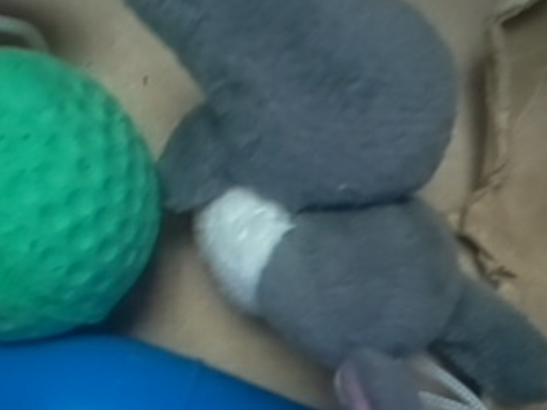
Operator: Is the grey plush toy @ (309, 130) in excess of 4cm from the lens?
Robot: Yes
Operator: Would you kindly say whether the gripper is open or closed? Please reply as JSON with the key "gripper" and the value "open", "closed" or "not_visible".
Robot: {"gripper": "not_visible"}
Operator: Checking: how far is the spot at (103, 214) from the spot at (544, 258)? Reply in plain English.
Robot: The distance is about 8.2cm.
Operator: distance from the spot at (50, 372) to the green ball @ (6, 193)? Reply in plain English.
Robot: ~2.5cm
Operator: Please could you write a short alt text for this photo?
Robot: A grey and white plush toy lies on cardboard beside a textured green ball and a smooth blue object.
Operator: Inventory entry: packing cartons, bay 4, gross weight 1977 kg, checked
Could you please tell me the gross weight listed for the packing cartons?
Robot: 1977 kg
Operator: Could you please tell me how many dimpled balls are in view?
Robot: One dimpled ball
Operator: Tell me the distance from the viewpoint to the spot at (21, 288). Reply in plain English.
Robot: 8.0cm from the camera.
